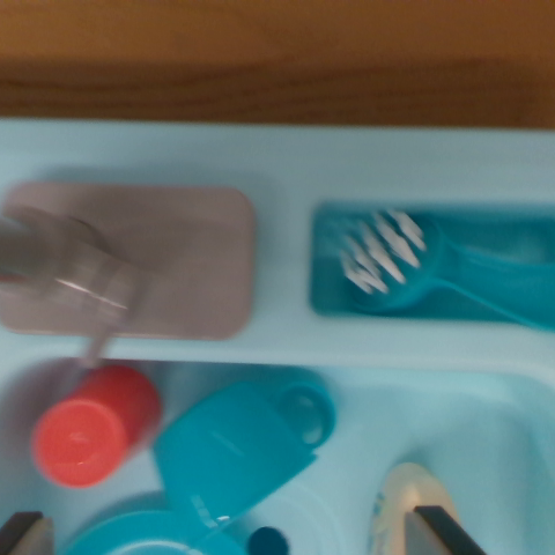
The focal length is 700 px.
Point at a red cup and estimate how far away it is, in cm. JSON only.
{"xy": [87, 434], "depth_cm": 24.6}
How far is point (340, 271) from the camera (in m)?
0.260
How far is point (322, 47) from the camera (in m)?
0.333
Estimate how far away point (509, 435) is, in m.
0.287
